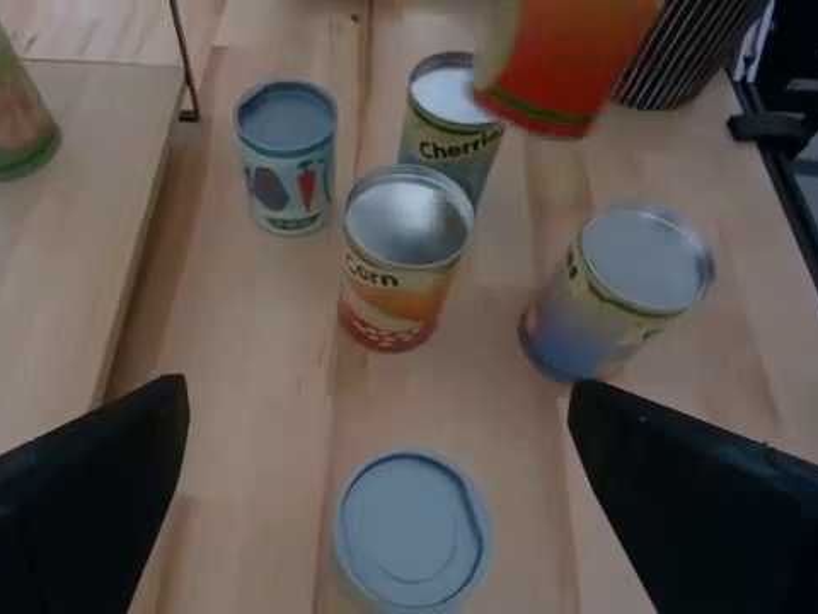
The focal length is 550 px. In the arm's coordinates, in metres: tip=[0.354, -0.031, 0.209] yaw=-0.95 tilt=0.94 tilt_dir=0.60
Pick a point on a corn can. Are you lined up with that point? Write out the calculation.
Corn can: at (408, 256)
Going straight down, the gripper lands at: (357, 549)
Gap right in the picture ~ 0.026 m
Gap up in the picture ~ 0.134 m
Picture right, in the arm's axes = (cos(yaw), sin(yaw)) = (cos(-0.95), sin(-0.95)) = (0.582, -0.813)
Picture up, in the arm's axes = (-sin(yaw), cos(yaw)) = (0.813, 0.582)
Move = gap right * picture right + gap up * picture up = 0.026 * (0.582, -0.813) + 0.134 * (0.813, 0.582) = (0.124, 0.057) m
Goal = tip + move = (0.354, -0.031) + (0.124, 0.057) = (0.478, 0.026) m
Distance to move = sqrt(0.124**2 + 0.057**2) = 0.136 m
Lined up (within 0.02 m)? 0.136 >= 0.02, so no
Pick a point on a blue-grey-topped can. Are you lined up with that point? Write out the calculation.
Blue-grey-topped can: at (409, 522)
Going straight down, the gripper lands at: (357, 549)
Gap right in the picture ~ 0.023 m
Gap up in the picture ~ 0.011 m
Picture right, in the arm's axes = (cos(yaw), sin(yaw)) = (cos(-0.95), sin(-0.95)) = (0.582, -0.813)
Picture up, in the arm's axes = (-sin(yaw), cos(yaw)) = (0.813, 0.582)
Move = gap right * picture right + gap up * picture up = 0.023 * (0.582, -0.813) + 0.011 * (0.813, 0.582) = (0.022, -0.012) m
Goal = tip + move = (0.354, -0.031) + (0.022, -0.012) = (0.376, -0.043) m
Distance to move = sqrt(0.022**2 + (-0.012)**2) = 0.025 m
Lined up (within 0.02 m)? 0.025 >= 0.02, so no
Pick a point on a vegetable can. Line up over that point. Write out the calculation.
Vegetable can: at (287, 154)
Going straight down, the gripper lands at: (357, 549)
Gap right in the picture ~ -0.041 m
Gap up in the picture ~ 0.218 m
Picture right, in the arm's axes = (cos(yaw), sin(yaw)) = (cos(-0.95), sin(-0.95)) = (0.582, -0.813)
Picture up, in the arm's axes = (-sin(yaw), cos(yaw)) = (0.813, 0.582)
Move = gap right * picture right + gap up * picture up = -0.041 * (0.582, -0.813) + 0.218 * (0.813, 0.582) = (0.153, 0.160) m
Goal = tip + move = (0.354, -0.031) + (0.153, 0.160) = (0.507, 0.129) m
Distance to move = sqrt(0.153**2 + 0.160**2) = 0.221 m
Already lined up (within 0.02 m)? 0.221 >= 0.02, so no
